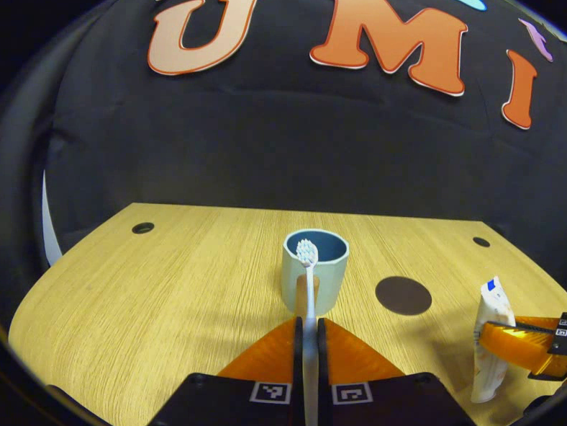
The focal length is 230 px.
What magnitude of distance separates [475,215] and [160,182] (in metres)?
0.97

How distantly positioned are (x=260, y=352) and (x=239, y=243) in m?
0.39

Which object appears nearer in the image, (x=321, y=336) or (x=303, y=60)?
(x=321, y=336)

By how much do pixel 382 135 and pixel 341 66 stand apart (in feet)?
0.68

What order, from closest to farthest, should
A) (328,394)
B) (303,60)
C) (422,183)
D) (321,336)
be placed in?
1. (328,394)
2. (321,336)
3. (303,60)
4. (422,183)

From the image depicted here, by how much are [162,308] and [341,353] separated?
0.30 meters

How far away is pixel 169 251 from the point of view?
1.419 feet

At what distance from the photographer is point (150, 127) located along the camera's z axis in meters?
0.50

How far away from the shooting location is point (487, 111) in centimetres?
37.7

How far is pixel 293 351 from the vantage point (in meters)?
0.09

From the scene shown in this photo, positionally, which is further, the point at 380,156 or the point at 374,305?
the point at 380,156

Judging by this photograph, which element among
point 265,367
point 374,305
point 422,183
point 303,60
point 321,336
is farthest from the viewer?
point 422,183

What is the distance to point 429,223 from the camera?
556 mm

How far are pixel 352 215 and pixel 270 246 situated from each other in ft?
0.84

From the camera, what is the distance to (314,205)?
59.6cm

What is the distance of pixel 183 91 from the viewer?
451 millimetres

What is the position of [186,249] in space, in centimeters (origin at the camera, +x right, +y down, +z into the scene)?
(-20.5, 8.3, 44.8)

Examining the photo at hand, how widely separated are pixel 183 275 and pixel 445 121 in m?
0.70

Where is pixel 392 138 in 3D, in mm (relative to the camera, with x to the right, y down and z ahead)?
(253, -206, 476)

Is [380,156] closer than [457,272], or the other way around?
[457,272]

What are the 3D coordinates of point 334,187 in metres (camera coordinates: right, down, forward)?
(0.127, -0.073, 0.566)

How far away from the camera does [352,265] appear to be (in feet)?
1.31

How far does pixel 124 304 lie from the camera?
0.28m
